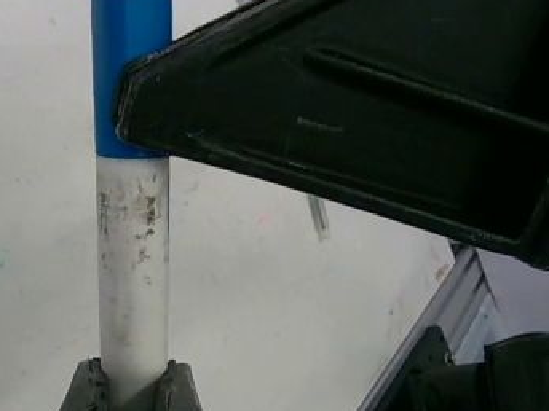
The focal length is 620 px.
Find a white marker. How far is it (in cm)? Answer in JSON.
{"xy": [131, 16], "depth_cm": 10.9}
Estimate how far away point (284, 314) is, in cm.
45.0
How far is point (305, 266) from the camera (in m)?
0.485
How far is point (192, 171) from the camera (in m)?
0.409
